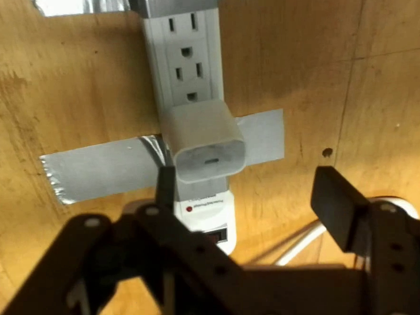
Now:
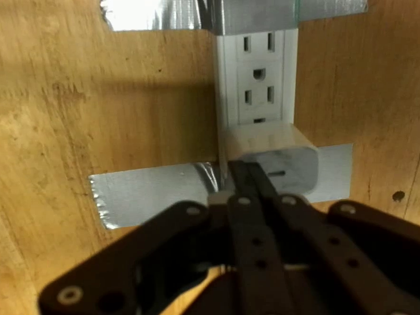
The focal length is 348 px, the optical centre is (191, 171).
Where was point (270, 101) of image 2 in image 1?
[200, 76]
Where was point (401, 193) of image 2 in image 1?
[330, 149]
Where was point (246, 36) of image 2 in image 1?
[170, 18]
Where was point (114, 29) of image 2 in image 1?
[46, 14]
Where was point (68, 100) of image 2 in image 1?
[9, 86]
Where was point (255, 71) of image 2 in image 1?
[183, 50]
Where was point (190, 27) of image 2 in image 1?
[120, 9]
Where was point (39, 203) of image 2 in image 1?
out of view
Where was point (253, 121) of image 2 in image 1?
[187, 95]
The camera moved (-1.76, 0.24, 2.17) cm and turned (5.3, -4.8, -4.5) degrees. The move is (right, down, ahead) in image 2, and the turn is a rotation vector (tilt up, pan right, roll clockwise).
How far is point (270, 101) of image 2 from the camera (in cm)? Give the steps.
In image 1: (200, 76)
Lens distortion: small
Corrected for the turn = (200, 76) rotated by (-5.3, 4.8, 4.5) degrees = (235, 111)
Shift in x = 235 − 270 = -35 px
Pixels from centre = 235 − 191 = 44 px
Depth = (focal length × move right − pixels from centre × move ahead) / shift = (348 × (-1.76) − 44 × 2.17) / (-35) = (-612.48 − 95.48) / (-35) = -707.96 / (-35) = 20.2 cm
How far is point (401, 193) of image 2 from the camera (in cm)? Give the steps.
In image 1: (330, 149)
Lens distortion: small
Corrected for the turn = (330, 149) rotated by (-5.3, 4.8, 4.5) degrees = (365, 194)
Shift in x = 365 − 401 = -36 px
Pixels from centre = 365 − 191 = 174 px
Depth = (focal length × move right − pixels from centre × move ahead) / shift = (348 × (-1.76) − 174 × 2.17) / (-36) = (-612.48 − 377.58) / (-36) = -990.06 / (-36) = 27.5 cm
